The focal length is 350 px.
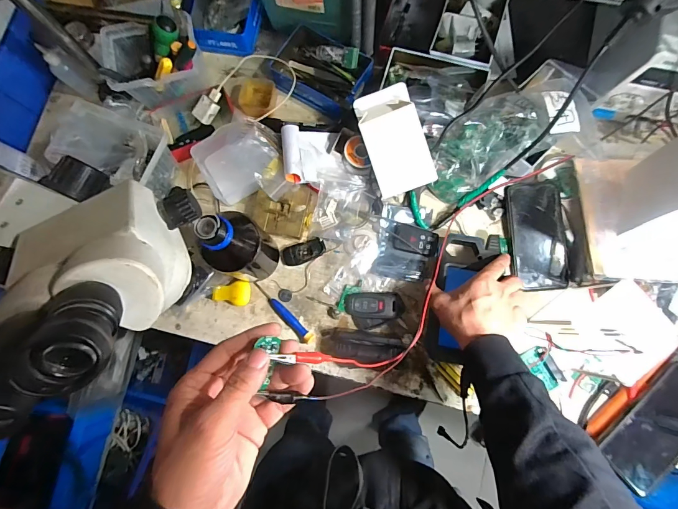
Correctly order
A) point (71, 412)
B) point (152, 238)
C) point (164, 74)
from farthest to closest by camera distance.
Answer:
1. point (71, 412)
2. point (164, 74)
3. point (152, 238)

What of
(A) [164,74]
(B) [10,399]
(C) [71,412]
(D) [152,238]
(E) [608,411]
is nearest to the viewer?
(B) [10,399]

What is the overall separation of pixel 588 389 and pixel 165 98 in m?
0.771

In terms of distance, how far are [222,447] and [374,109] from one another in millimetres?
463

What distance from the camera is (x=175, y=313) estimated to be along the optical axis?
1.777ft

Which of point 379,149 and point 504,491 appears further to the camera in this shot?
point 379,149

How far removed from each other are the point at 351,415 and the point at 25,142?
1.084 meters

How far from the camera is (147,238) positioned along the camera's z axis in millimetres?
292

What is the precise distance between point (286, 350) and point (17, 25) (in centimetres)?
70.1

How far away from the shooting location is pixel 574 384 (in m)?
0.495

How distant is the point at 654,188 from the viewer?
0.416 m

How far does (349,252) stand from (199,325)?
256 mm

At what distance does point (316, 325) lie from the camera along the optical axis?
53.2 cm

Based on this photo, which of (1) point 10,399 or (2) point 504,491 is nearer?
(1) point 10,399

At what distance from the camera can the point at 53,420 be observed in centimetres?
81.5

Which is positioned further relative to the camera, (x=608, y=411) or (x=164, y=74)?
(x=164, y=74)

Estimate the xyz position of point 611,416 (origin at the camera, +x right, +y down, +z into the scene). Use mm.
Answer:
(354, 211, 458)

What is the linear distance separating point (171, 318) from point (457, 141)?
501 mm

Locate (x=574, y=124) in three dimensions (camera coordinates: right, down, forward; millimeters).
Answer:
(298, -164, 445)

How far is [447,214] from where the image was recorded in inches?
21.44

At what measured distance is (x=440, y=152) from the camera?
52.4 centimetres

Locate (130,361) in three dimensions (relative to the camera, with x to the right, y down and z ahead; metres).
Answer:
(-0.572, 0.294, 0.966)

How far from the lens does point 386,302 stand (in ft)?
1.690
